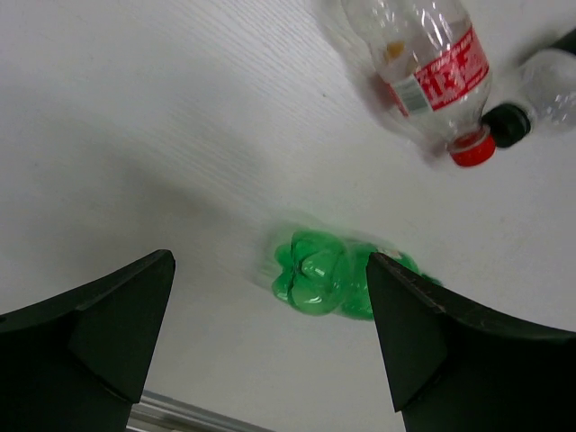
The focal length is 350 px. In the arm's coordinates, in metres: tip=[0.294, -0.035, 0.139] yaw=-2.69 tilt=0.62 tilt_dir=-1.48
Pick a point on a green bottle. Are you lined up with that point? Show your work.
Green bottle: at (328, 274)
Spot straight below the gripper: (234, 191)
Offset right in the image ~ 0.054 m
Offset up in the image ~ -0.045 m
Image right, in the arm's axes = (cos(yaw), sin(yaw)) = (cos(-2.69), sin(-2.69)) = (-0.900, -0.436)
Image up, in the arm's axes = (-sin(yaw), cos(yaw)) = (0.436, -0.900)
Move = offset right * image right + offset up * image up = 0.054 * (-0.900, -0.436) + (-0.045) * (0.436, -0.900) = (-0.068, 0.017) m
Target = tip + move = (0.294, -0.035) + (-0.068, 0.017) = (0.226, -0.018) m
Length of the move = sqrt((-0.068)**2 + 0.017**2) = 0.070 m
Lined up (within 0.02 m)? 0.070 >= 0.02, so no
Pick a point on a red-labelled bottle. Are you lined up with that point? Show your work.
Red-labelled bottle: at (423, 67)
Spot straight below the gripper: (234, 191)
Offset right in the image ~ 0.111 m
Offset up in the image ~ 0.084 m
Image right, in the arm's axes = (cos(yaw), sin(yaw)) = (cos(-2.69), sin(-2.69)) = (-0.900, -0.436)
Image up, in the arm's axes = (-sin(yaw), cos(yaw)) = (0.436, -0.900)
Move = offset right * image right + offset up * image up = 0.111 * (-0.900, -0.436) + 0.084 * (0.436, -0.900) = (-0.063, -0.124) m
Target = tip + move = (0.294, -0.035) + (-0.063, -0.124) = (0.231, -0.159) m
Length of the move = sqrt((-0.063)**2 + (-0.124)**2) = 0.139 m
Lined up (within 0.02 m)? 0.139 >= 0.02, so no
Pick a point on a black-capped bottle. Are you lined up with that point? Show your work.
Black-capped bottle: at (540, 90)
Spot straight below the gripper: (234, 191)
Offset right in the image ~ 0.229 m
Offset up in the image ~ 0.073 m
Image right, in the arm's axes = (cos(yaw), sin(yaw)) = (cos(-2.69), sin(-2.69)) = (-0.900, -0.436)
Image up, in the arm's axes = (-sin(yaw), cos(yaw)) = (0.436, -0.900)
Move = offset right * image right + offset up * image up = 0.229 * (-0.900, -0.436) + 0.073 * (0.436, -0.900) = (-0.174, -0.166) m
Target = tip + move = (0.294, -0.035) + (-0.174, -0.166) = (0.120, -0.201) m
Length of the move = sqrt((-0.174)**2 + (-0.166)**2) = 0.240 m
Lined up (within 0.02 m)? 0.240 >= 0.02, so no
